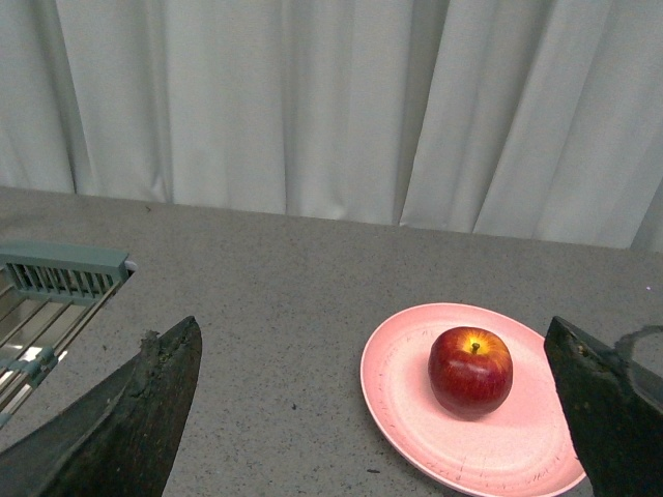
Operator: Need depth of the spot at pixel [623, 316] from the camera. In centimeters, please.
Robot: ~55.4cm
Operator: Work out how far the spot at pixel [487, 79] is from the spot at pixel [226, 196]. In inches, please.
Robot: ~18.2in
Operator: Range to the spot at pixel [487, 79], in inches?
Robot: ~23.1in
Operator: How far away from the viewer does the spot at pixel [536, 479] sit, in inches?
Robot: ~13.8in
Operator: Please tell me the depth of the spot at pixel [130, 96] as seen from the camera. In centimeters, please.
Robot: ~66.1cm
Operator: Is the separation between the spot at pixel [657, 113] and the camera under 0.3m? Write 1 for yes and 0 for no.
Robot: 0
